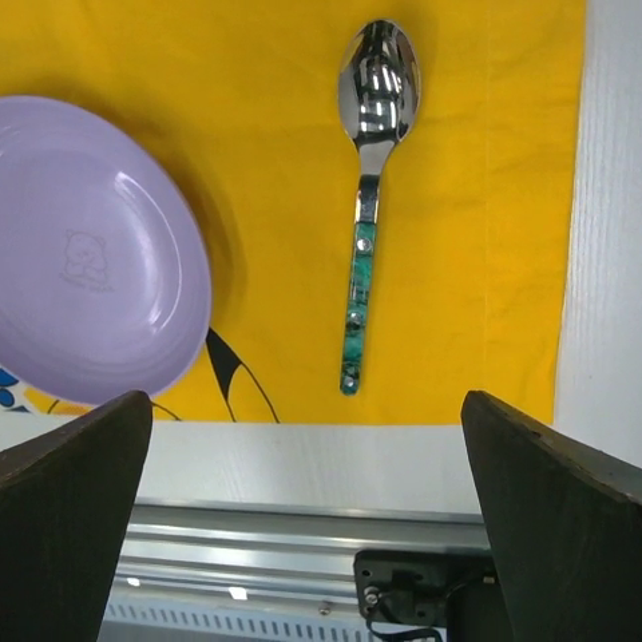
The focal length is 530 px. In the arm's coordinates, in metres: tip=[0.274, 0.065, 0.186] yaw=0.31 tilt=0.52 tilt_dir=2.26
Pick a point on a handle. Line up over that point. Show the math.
Handle: at (367, 194)
Going straight down, the gripper lands at: (367, 253)
Gap right in the picture ≈ -0.002 m
Gap up in the picture ≈ 0.032 m
Picture right, in the arm's axes = (cos(yaw), sin(yaw)) = (cos(0.31), sin(0.31)) = (0.952, 0.305)
Picture up, in the arm's axes = (-sin(yaw), cos(yaw)) = (-0.305, 0.952)
Move = gap right · picture right + gap up · picture up = -0.002 · (0.952, 0.305) + 0.032 · (-0.305, 0.952) = (-0.012, 0.030) m
New position = tip + move = (0.274, 0.065) + (-0.012, 0.030) = (0.262, 0.095) m
Distance to move = √((-0.012)² + 0.030²) = 0.032 m
Already lined up (within 0.02 m)? 0.032 ≥ 0.02, so no
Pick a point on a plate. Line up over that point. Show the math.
Plate: at (64, 246)
Going straight down, the gripper lands at: (367, 253)
Gap right in the picture ≈ -0.198 m
Gap up in the picture ≈ -0.010 m
Picture right, in the arm's axes = (cos(yaw), sin(yaw)) = (cos(0.31), sin(0.31)) = (0.952, 0.305)
Picture up, in the arm's axes = (-sin(yaw), cos(yaw)) = (-0.305, 0.952)
Move = gap right · picture right + gap up · picture up = -0.198 · (0.952, 0.305) + (-0.010) · (-0.305, 0.952) = (-0.185, -0.070) m
New position = tip + move = (0.274, 0.065) + (-0.185, -0.070) = (0.089, -0.005) m
Distance to move = √((-0.185)² + (-0.070)²) = 0.198 m
Already lined up (within 0.02 m)? 0.198 ≥ 0.02, so no
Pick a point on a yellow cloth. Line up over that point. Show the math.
Yellow cloth: at (221, 86)
Going straight down, the gripper lands at: (367, 253)
Gap right in the picture ≈ -0.084 m
Gap up in the picture ≈ 0.087 m
Picture right, in the arm's axes = (cos(yaw), sin(yaw)) = (cos(0.31), sin(0.31)) = (0.952, 0.305)
Picture up, in the arm's axes = (-sin(yaw), cos(yaw)) = (-0.305, 0.952)
Move = gap right · picture right + gap up · picture up = -0.084 · (0.952, 0.305) + 0.087 · (-0.305, 0.952) = (-0.107, 0.057) m
New position = tip + move = (0.274, 0.065) + (-0.107, 0.057) = (0.167, 0.122) m
Distance to move = √((-0.107)² + 0.057²) = 0.121 m
Already lined up (within 0.02 m)? 0.121 ≥ 0.02, so no
